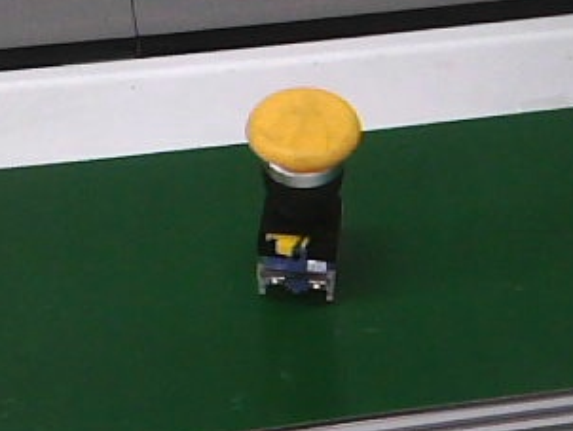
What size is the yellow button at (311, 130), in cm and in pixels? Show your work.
Actual size ~ 3.8 cm
Endpoints: (247, 130), (361, 130)
Apparent size = 361 - 247 = 114 px
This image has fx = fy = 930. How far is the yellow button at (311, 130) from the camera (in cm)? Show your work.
Depth = focal length * actual size / apparent size = 930 * 3.8 / 114 = 31.0 cm
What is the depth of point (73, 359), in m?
0.341
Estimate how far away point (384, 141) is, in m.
0.411
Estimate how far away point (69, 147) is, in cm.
51.1
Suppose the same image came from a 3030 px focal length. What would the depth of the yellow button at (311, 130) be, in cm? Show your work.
Depth = focal length * actual size / apparent size = 3030 * 3.8 / 114 = 101.0 cm
